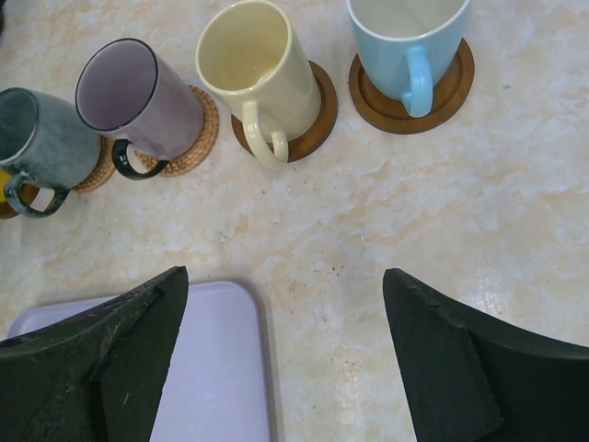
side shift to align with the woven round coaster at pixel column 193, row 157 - left: 4.0 inches
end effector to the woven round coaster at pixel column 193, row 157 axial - 8.6 inches
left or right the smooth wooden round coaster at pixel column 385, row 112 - right
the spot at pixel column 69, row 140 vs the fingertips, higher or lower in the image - higher
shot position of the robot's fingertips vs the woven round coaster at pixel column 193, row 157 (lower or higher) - lower
